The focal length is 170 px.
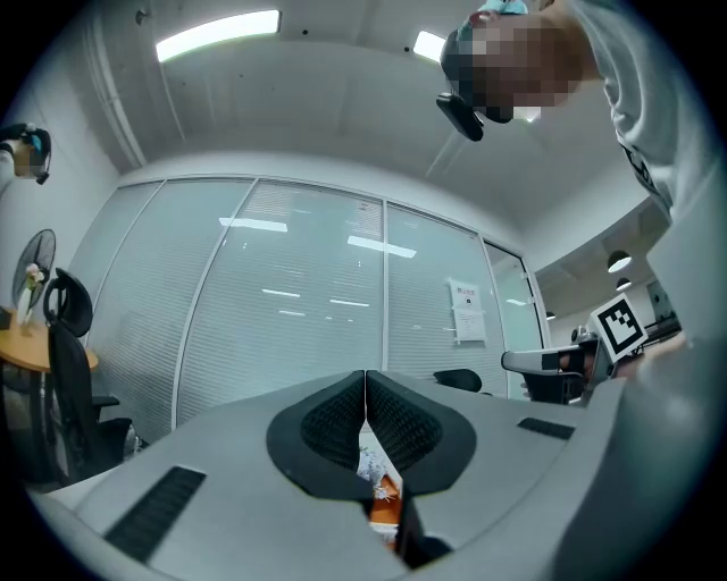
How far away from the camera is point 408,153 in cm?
207.9

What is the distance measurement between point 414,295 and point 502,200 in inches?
120.10

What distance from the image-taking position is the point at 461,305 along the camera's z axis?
1256 millimetres

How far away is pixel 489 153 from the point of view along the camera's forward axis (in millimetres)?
1860

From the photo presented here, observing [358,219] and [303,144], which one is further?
[303,144]

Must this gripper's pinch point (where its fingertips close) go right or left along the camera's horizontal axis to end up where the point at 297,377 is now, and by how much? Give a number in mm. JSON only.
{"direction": "left", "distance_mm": 358}

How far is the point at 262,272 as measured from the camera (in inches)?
37.97

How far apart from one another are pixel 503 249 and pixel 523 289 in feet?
1.908

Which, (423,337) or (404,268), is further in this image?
(404,268)

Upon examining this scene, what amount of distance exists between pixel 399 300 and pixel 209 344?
3.868 feet

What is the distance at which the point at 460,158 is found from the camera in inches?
79.48

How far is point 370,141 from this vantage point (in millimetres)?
1959

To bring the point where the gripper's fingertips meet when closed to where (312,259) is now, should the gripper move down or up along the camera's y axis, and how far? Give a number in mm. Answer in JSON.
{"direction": "up", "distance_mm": 245}

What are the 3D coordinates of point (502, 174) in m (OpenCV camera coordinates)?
(2.305, -1.915, 2.076)

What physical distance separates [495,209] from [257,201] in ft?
10.370

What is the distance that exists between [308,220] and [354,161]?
105.7cm

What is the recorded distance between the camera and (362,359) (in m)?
0.924

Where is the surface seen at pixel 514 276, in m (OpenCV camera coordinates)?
(1.864, -0.154, 1.738)

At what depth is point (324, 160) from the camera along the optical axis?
1.529 meters

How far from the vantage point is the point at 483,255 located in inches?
62.95

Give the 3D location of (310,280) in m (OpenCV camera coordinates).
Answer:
(-0.328, -0.048, 1.024)

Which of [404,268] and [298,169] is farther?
[298,169]

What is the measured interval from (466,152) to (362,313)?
281.5 centimetres

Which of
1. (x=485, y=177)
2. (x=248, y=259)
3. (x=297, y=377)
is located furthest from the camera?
(x=485, y=177)

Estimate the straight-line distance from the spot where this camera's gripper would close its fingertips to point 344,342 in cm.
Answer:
87.2

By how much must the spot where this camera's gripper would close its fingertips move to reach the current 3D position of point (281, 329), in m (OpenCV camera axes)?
(-0.464, 0.172, 0.765)

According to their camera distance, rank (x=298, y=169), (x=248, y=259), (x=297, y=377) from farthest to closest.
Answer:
(x=298, y=169) > (x=248, y=259) > (x=297, y=377)
